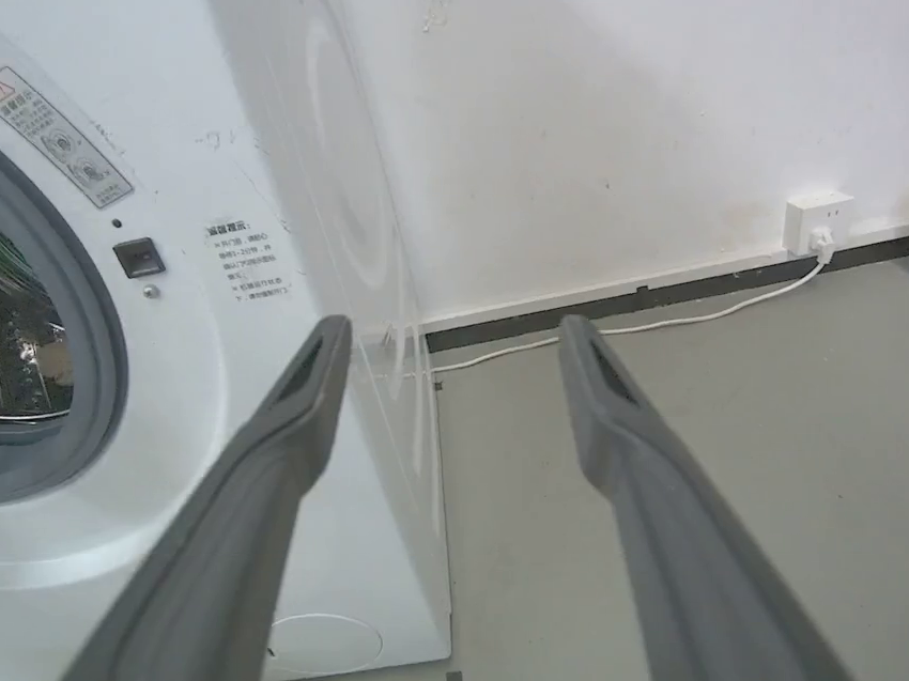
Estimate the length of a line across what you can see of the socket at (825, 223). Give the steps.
Actual span: about 10.9 cm
Edge pixels: (785, 220), (850, 226)
Apparent span = sqrt((850 - 785)^2 + (226 - 220)^2) = 65 px
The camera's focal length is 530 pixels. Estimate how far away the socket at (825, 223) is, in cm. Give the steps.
Distance from the camera = focal length * actual span / apparent span = 530 * 10.9 / 65 = 88.9 cm
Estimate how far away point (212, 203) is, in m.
0.268
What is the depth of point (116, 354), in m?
0.337
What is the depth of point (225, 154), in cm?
25.7
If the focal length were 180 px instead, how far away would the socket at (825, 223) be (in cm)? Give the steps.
Distance from the camera = focal length * actual span / apparent span = 180 * 10.9 / 65 = 30.2 cm
